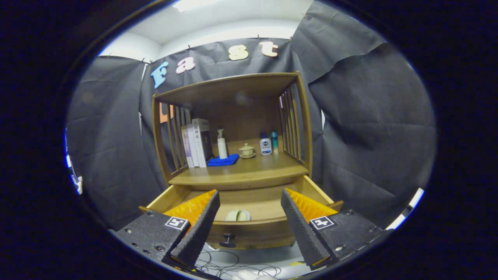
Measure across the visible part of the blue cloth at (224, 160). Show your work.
Actual span ≈ 15.8 cm
Endpoints: (207, 163), (238, 158)
Span in the image = √((238 − 207)² + (163 − 158)²) = 31 px
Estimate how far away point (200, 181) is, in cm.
40.2
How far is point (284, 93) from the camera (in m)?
0.540
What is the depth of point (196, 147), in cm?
56.1
